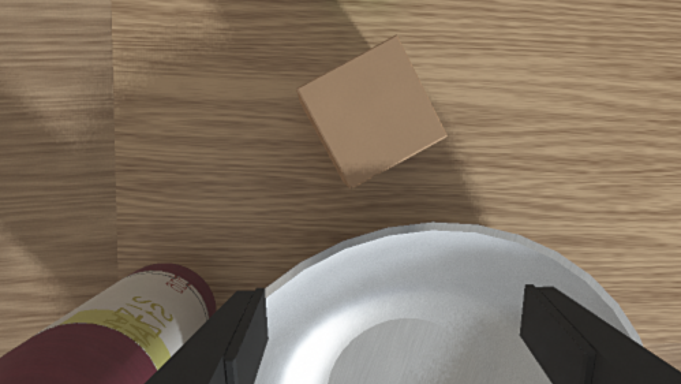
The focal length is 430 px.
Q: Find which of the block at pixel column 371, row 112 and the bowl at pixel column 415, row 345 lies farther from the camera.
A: the bowl
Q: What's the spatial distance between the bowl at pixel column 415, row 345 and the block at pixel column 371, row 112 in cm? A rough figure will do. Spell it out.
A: twelve centimetres
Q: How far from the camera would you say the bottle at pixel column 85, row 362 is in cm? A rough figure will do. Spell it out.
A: twelve centimetres
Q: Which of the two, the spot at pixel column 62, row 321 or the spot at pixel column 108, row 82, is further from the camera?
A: the spot at pixel column 108, row 82
